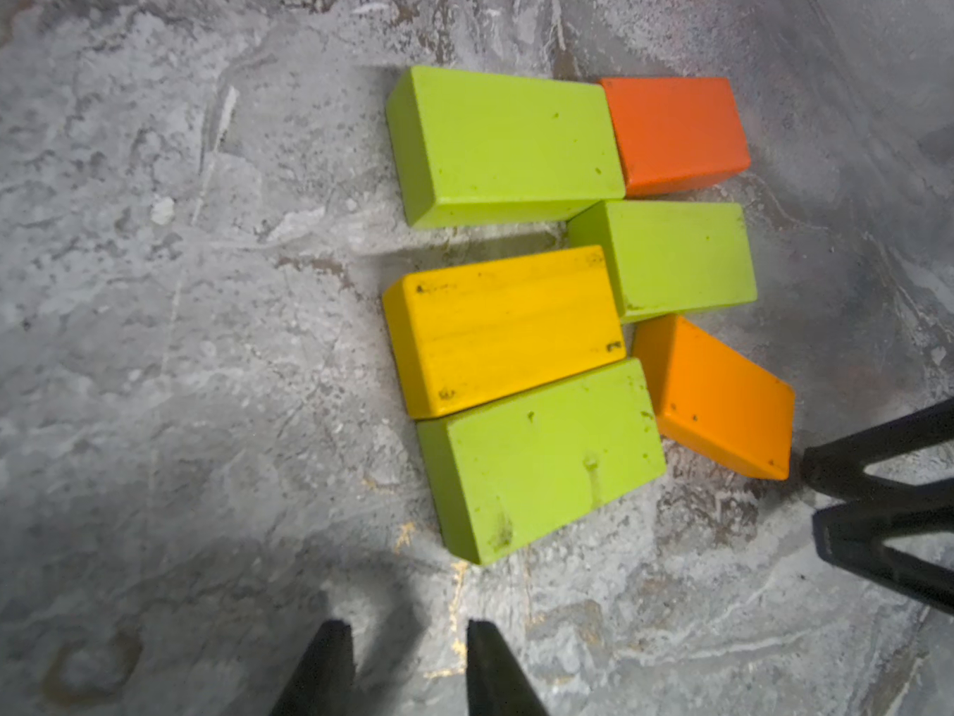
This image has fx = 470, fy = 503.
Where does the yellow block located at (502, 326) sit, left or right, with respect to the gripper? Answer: right
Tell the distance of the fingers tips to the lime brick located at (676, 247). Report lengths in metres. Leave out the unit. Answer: 0.116
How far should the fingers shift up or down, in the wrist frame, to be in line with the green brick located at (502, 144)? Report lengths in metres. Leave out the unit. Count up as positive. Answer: +0.084
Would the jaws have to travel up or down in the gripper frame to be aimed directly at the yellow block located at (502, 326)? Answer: up
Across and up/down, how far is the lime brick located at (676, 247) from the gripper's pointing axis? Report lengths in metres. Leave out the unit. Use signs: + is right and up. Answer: [+0.072, +0.060]
